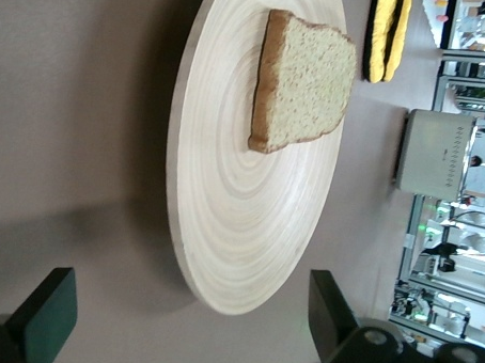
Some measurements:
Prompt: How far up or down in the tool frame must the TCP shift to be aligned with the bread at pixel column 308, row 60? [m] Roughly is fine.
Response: Up 0.11 m.

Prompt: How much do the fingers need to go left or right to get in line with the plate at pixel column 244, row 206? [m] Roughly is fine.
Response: Right 0.03 m.

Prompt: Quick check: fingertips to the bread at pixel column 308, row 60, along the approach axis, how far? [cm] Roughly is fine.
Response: 22 cm.

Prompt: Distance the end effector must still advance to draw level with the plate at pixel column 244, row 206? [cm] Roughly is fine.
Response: 20 cm.

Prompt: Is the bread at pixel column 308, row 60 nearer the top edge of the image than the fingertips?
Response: Yes.

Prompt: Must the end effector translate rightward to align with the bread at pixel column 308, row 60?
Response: Yes.

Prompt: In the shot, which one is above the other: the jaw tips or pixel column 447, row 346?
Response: The jaw tips.

